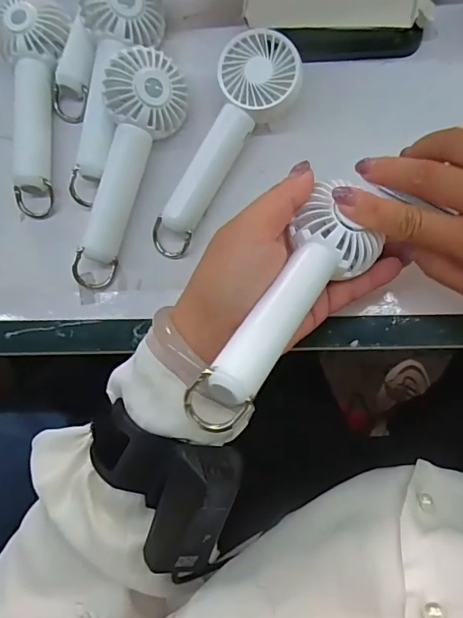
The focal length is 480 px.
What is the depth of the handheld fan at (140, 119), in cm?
33.1
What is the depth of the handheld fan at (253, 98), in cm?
33.4
